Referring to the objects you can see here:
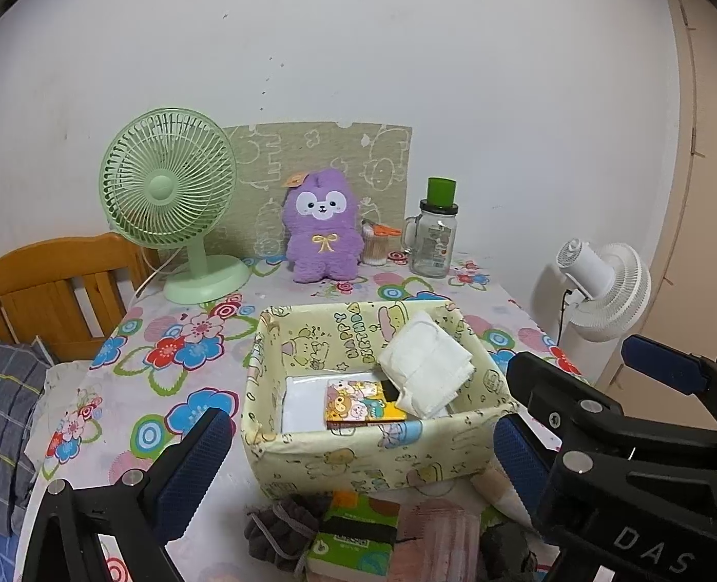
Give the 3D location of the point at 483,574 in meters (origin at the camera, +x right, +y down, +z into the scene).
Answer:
(0.092, 0.201, 0.144)

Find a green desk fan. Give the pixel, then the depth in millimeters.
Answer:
[169, 188], 354 millimeters

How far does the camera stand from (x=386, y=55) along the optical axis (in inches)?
19.70

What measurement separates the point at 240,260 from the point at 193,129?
0.291 meters

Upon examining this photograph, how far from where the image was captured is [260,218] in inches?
24.65

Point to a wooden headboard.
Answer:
(50,291)

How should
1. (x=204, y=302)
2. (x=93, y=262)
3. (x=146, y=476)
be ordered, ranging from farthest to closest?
(x=93, y=262) > (x=204, y=302) > (x=146, y=476)

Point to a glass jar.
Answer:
(433, 237)

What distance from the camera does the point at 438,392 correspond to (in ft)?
0.807

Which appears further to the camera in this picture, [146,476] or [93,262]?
[93,262]

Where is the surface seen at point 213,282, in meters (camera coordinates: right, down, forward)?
(-0.250, -0.019, 0.508)

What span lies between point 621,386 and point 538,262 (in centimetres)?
78.4

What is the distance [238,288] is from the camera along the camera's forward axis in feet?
1.739

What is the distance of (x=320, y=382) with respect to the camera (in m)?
0.325

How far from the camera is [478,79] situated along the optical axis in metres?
0.541

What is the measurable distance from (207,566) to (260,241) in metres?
0.596

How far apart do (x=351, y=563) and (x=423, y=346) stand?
0.190 m

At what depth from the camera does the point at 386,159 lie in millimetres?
612

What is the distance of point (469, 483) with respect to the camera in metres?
0.231

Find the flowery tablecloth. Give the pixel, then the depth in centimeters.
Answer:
(173, 373), 33.7 centimeters

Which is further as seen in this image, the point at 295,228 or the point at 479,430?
the point at 295,228
